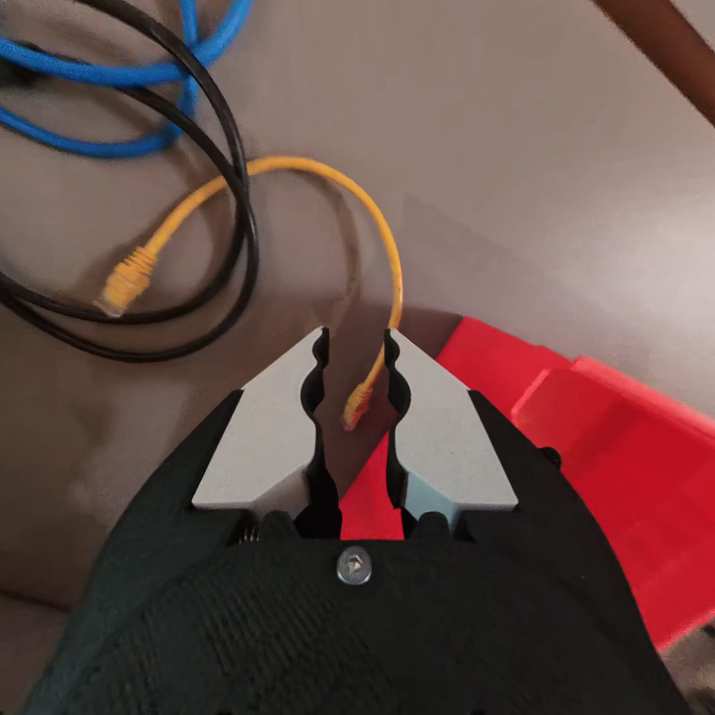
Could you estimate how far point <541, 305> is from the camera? About 202 millimeters.
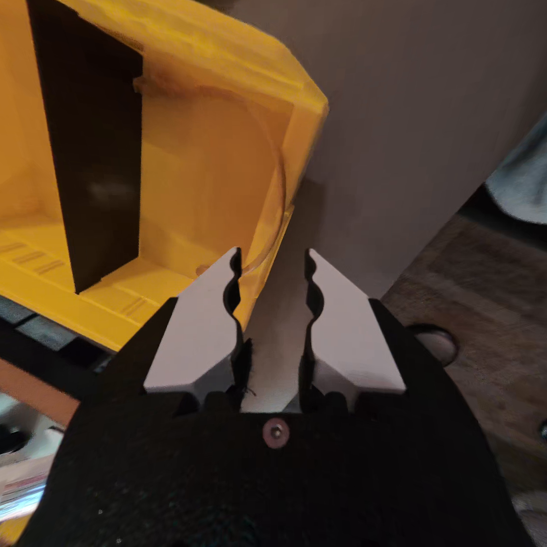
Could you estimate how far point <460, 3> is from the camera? About 125 millimeters.
